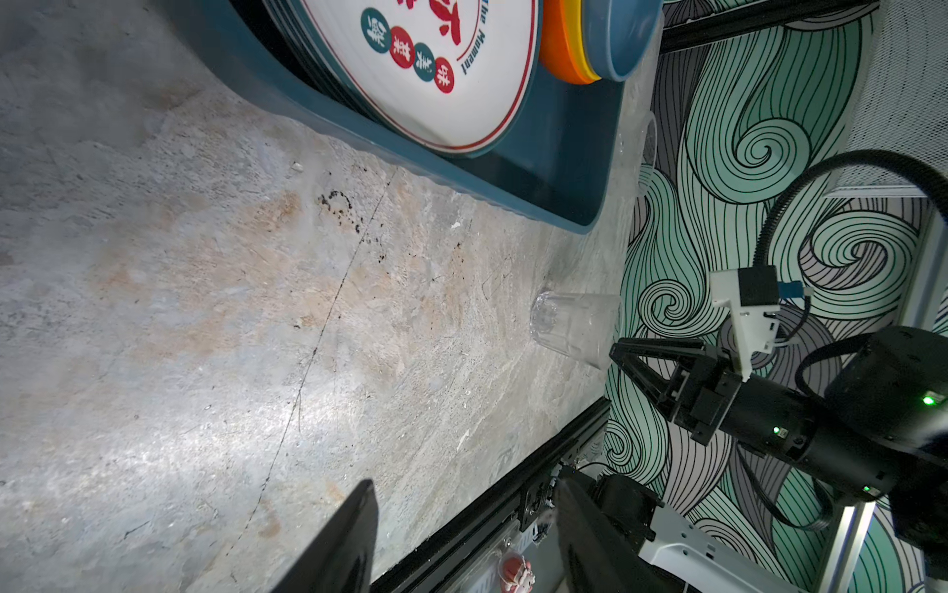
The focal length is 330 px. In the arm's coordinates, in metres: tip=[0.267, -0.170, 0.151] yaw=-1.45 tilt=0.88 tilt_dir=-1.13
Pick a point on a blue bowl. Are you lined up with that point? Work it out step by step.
Blue bowl: pixel (627, 23)
Where the gripper would land, going straight down: (267, 361)
Offset right in the picture ≈ 0.296 m
Offset up in the picture ≈ 0.237 m
Picture right, in the arm's axes = (cos(yaw), sin(yaw)) = (cos(-1.45), sin(-1.45)) = (0.121, -0.993)
Picture up, in the arm's axes = (-sin(yaw), cos(yaw)) = (0.993, 0.121)
Move = offset right × picture right + offset up × picture up = 0.296 × (0.121, -0.993) + 0.237 × (0.993, 0.121) = (0.271, -0.265) m
Goal = tip + move = (0.267, -0.170) + (0.271, -0.265) = (0.538, -0.435) m
Distance to move = √(0.271² + (-0.265)²) = 0.379 m
Lined up (within 0.02 m)? 0.379 ≥ 0.02, so no
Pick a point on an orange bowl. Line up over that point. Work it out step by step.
Orange bowl: pixel (561, 42)
Where the gripper would land, going straight down: (267, 361)
Offset right in the picture ≈ 0.216 m
Offset up in the picture ≈ 0.203 m
Picture right, in the arm's axes = (cos(yaw), sin(yaw)) = (cos(-1.45), sin(-1.45)) = (0.121, -0.993)
Picture up, in the arm's axes = (-sin(yaw), cos(yaw)) = (0.993, 0.121)
Move = offset right × picture right + offset up × picture up = 0.216 × (0.121, -0.993) + 0.203 × (0.993, 0.121) = (0.228, -0.190) m
Goal = tip + move = (0.267, -0.170) + (0.228, -0.190) = (0.495, -0.360) m
Distance to move = √(0.228² + (-0.190)²) = 0.297 m
Lined up before moving (within 0.02 m)? 0.297 ≥ 0.02, so no
